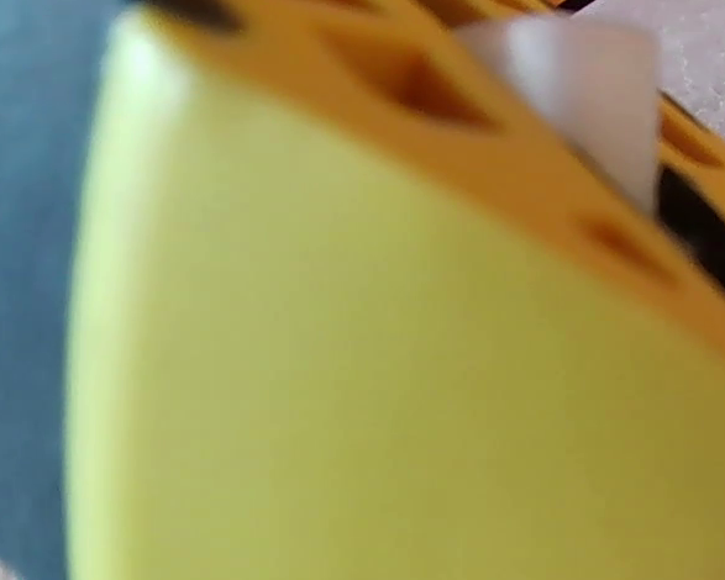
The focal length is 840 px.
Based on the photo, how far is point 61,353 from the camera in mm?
40

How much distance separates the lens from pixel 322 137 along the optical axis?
0.107 feet

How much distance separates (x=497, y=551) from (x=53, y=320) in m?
0.03

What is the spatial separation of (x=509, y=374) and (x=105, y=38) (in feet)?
0.08

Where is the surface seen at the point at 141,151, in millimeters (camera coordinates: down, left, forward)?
(-6, 9, 34)

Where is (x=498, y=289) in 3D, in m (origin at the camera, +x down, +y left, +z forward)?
(0.000, -0.006, 0.034)

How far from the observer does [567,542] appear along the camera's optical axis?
0.04 meters

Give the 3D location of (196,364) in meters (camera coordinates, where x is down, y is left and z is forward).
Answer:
(0.003, 0.007, 0.036)

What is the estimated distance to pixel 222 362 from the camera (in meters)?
0.04

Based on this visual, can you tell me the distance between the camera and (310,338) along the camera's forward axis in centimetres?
3.5

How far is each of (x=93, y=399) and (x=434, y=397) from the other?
0.02m

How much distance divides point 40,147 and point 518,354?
0.088 feet

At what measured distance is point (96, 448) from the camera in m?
0.04

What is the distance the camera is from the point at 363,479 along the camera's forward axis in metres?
0.04

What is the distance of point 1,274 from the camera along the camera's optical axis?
1.81 inches

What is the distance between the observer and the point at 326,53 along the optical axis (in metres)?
0.04
